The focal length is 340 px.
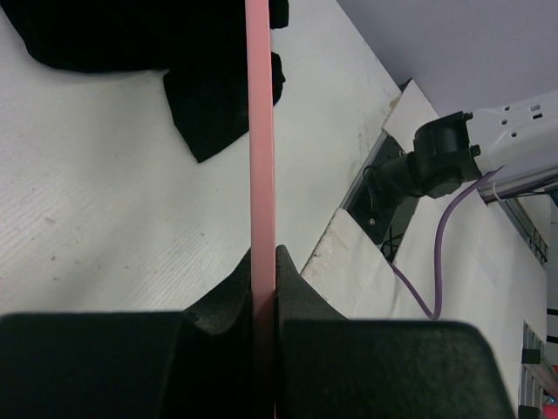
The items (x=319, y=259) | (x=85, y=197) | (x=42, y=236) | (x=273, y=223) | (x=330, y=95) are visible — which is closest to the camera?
(x=273, y=223)

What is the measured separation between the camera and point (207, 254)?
0.330 metres

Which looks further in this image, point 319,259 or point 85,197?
point 319,259

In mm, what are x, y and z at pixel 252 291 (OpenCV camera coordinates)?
(-9, 22, 92)

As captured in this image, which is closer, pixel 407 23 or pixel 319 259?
pixel 319 259

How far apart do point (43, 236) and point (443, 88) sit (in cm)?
71.2

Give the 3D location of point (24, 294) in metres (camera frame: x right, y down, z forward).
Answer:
(-0.184, 0.058, 0.238)

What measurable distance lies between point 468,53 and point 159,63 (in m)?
0.564

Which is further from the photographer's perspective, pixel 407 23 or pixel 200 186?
pixel 407 23

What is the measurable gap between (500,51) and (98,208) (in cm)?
68.2

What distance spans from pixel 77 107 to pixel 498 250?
800mm

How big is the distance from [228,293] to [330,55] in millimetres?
550

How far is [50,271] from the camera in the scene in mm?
250

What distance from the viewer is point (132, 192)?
0.993ft

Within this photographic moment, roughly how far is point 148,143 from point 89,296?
0.147m

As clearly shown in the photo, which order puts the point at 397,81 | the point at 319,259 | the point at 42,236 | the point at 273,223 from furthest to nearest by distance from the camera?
the point at 397,81, the point at 319,259, the point at 42,236, the point at 273,223

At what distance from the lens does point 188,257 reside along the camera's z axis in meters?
0.317

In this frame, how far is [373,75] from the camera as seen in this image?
623mm

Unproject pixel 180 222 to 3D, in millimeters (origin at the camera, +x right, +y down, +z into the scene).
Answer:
(-98, 9, 322)

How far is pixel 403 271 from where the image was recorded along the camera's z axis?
509 mm

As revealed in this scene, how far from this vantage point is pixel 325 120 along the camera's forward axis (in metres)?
0.499

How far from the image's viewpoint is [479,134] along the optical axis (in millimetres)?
385

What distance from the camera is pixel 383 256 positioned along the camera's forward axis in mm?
489
